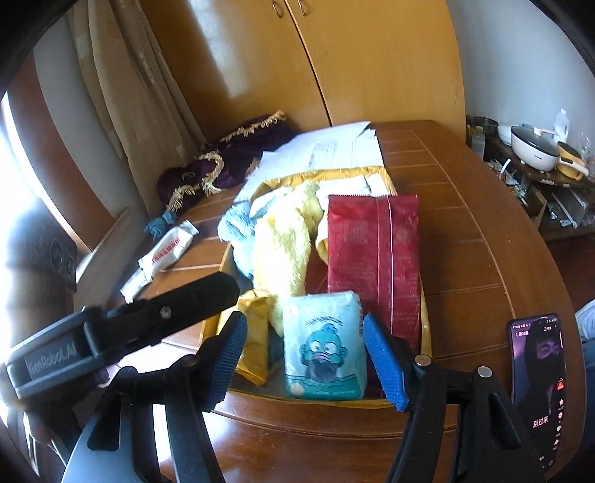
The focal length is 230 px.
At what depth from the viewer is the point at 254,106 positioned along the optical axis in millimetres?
570

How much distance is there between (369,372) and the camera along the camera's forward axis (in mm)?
139

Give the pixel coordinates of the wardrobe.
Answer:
[372,56]

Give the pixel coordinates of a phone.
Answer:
(539, 379)

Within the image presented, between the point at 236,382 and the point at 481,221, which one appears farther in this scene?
the point at 481,221

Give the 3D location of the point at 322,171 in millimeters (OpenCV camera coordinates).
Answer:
(28, -125, 324)

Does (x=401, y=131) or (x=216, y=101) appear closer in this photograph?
(x=401, y=131)

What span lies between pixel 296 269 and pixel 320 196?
0.10 m

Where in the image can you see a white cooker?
[534,145]

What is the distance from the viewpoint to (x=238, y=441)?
150 mm

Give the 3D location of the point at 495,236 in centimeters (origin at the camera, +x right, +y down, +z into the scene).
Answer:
(23.9, -2.3, 20.9)

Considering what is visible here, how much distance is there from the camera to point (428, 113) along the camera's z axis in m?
0.50

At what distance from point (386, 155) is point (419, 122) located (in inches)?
9.68

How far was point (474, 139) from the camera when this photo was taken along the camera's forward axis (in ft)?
2.52

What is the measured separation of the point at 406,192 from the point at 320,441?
32.8 cm

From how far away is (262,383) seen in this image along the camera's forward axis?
6.76 inches

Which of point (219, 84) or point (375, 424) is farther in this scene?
point (219, 84)

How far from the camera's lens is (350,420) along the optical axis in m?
0.15

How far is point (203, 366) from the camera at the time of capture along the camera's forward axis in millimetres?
71

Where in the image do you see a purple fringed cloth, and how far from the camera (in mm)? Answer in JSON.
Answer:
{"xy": [223, 164], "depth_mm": 490}

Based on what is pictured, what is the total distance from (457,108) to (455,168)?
1.236 feet
